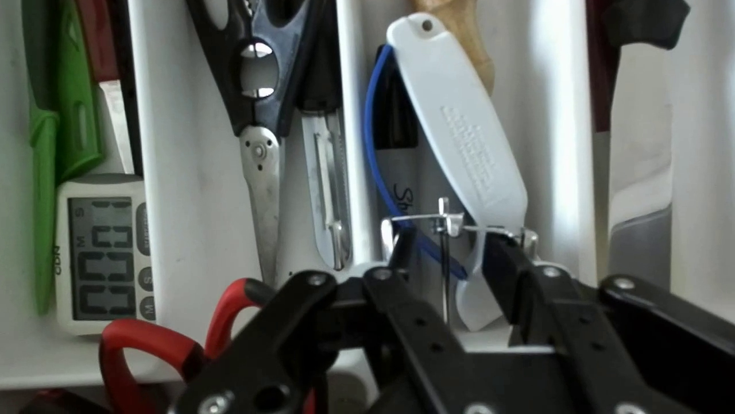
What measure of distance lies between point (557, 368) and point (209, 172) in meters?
0.187

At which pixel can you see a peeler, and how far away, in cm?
[328,189], 21.5 cm

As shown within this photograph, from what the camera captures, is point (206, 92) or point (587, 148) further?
point (206, 92)

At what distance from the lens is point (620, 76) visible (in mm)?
188

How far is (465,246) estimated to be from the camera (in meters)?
0.204

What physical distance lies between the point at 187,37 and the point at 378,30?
0.097 metres

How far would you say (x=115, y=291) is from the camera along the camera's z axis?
0.709 ft

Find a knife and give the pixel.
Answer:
[639,161]

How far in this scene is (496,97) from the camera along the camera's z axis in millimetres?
211

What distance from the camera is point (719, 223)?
209 mm

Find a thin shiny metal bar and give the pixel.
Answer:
(417, 218)

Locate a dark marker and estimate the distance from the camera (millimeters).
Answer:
[396,123], 205 millimeters

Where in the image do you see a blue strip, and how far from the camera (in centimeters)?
[370, 138], 18.0 centimeters

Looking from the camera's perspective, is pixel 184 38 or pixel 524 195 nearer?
pixel 524 195

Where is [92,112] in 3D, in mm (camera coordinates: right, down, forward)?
(-145, -50, 221)

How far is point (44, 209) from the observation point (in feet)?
0.697

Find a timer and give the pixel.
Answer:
(103, 259)

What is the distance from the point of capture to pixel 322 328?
116 millimetres

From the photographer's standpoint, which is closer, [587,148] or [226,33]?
[587,148]

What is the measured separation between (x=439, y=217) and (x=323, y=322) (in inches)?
3.79

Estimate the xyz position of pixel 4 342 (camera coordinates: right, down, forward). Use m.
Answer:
(-0.177, 0.065, 0.204)

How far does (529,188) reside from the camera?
20.4cm

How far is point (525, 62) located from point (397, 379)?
179mm
